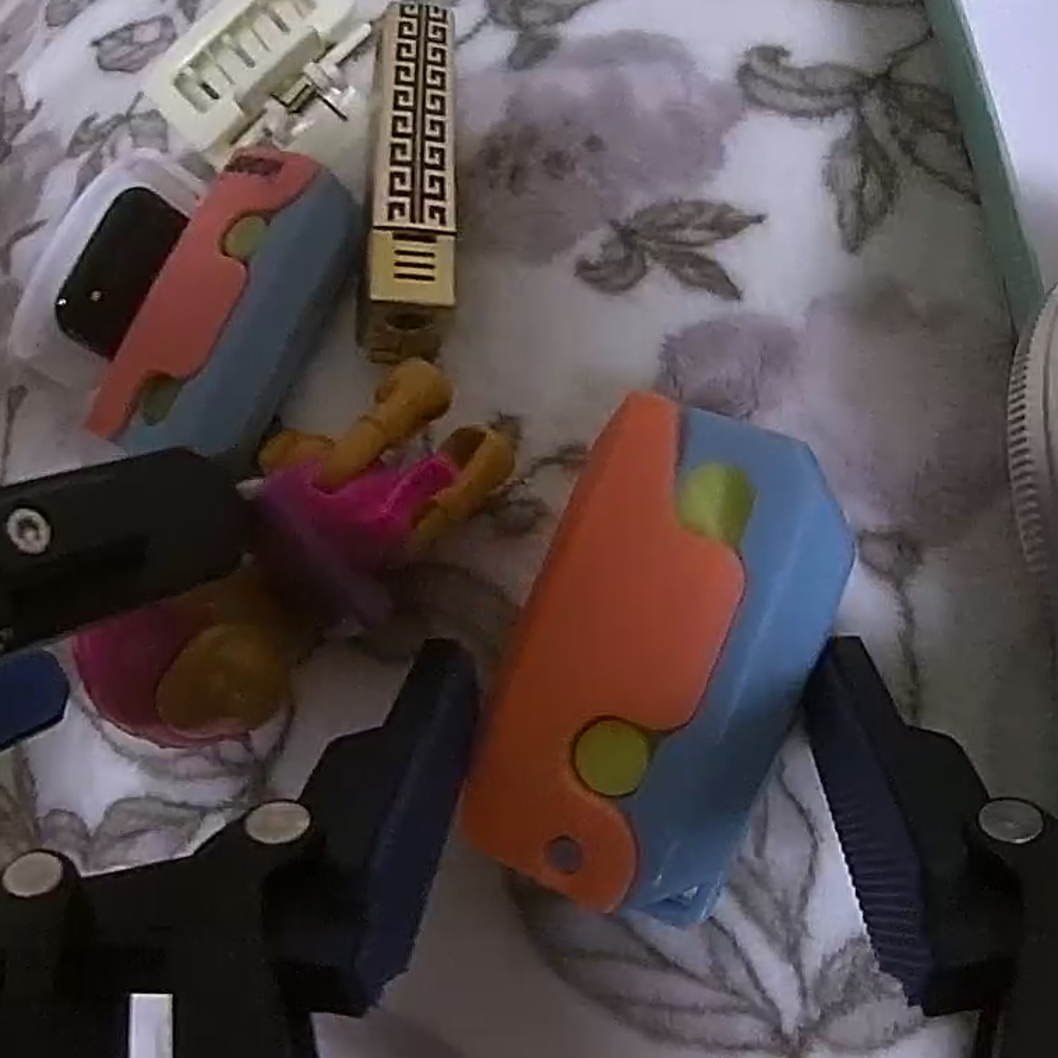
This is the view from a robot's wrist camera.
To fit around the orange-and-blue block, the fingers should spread 0.041 meters.
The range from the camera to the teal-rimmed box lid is 0.131 meters.
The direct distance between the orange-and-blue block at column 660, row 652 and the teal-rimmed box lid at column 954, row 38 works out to 0.112 meters.
